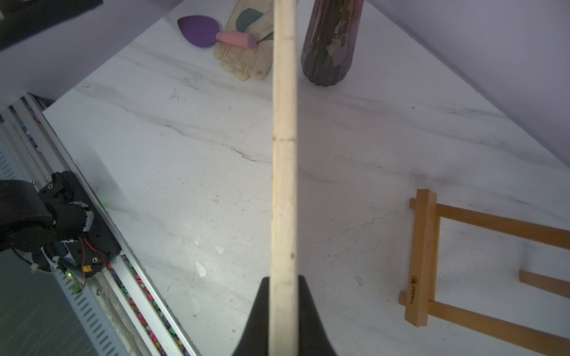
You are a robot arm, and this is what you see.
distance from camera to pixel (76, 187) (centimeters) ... 40
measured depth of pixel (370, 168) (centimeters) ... 39
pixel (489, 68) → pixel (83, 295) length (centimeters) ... 88
